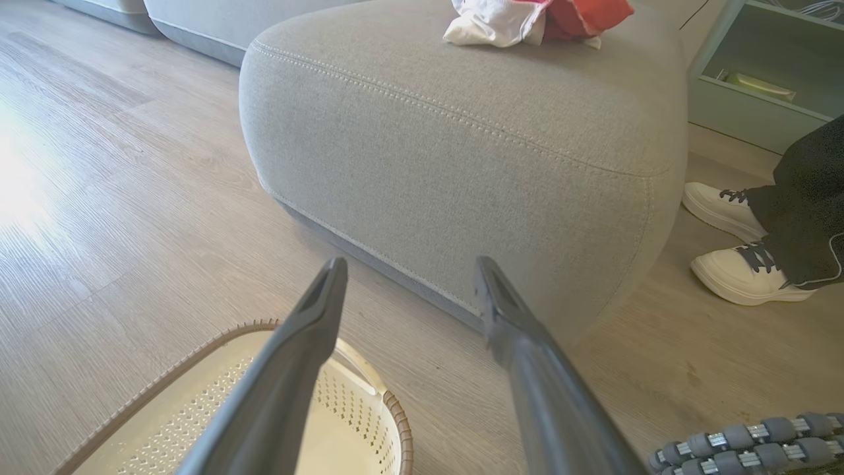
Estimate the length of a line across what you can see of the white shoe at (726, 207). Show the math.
Physical span ≈ 9.6 cm
Edge pixels: (717, 227), (735, 191)
Span in the image = √((735 − 717)² + (227 − 191)²) = 40 px
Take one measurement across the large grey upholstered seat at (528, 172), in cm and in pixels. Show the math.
Physical span ≈ 53.2 cm
Edge pixels: (256, 166), (682, 176)
Span in the image = √((682 − 256)² + (176 − 166)²) = 426 px
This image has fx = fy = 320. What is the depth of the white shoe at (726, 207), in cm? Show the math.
Depth = focal length × physical span ÷ span in the image = 320 × 9.6 ÷ 40 = 76.8 cm
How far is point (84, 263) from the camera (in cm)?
51.8
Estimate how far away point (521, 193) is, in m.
0.287
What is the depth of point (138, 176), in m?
0.683
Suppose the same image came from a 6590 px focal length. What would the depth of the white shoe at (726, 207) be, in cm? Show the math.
Depth = focal length × physical span ÷ span in the image = 6590 × 9.6 ÷ 40 = 1581.6 cm
